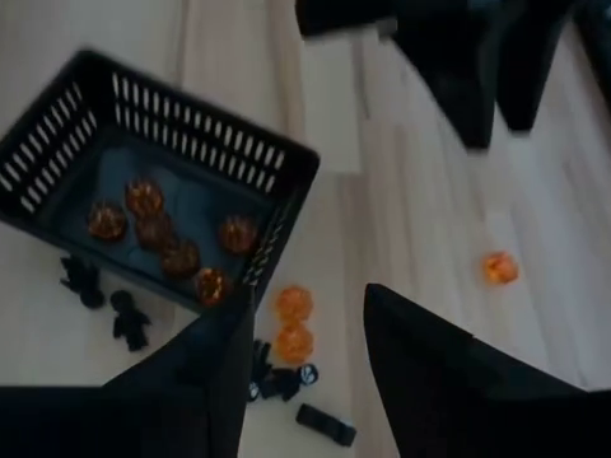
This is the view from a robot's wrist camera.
Compared with the left side of the image, does the right side show more or less of the basket seen at (112, 129)?

Less.

If one arm comes in from the left edge of the photo and another from the right, which arm is nearer to the orange bead seen at (499, 262), right or left?

Right.

Should a centred tool travel towards or away from the right side of the frame to grab the basket seen at (112, 129)?

Away from.

